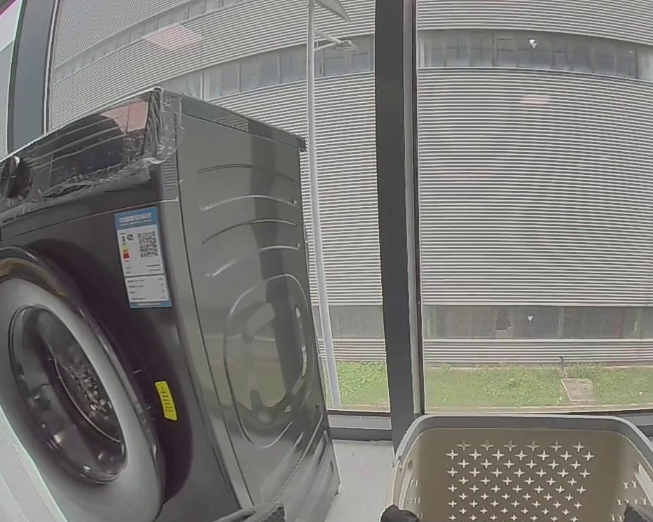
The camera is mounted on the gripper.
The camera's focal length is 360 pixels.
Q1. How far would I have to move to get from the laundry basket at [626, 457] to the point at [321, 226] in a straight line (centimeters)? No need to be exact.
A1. 90 cm.

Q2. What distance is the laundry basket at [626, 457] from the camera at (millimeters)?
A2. 377 mm.

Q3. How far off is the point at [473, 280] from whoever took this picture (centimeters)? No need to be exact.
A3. 93 cm.

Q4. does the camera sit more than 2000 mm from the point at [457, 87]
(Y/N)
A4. N.

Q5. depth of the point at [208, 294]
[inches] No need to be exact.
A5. 18 in.

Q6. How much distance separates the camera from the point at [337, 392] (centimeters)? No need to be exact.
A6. 112 cm.

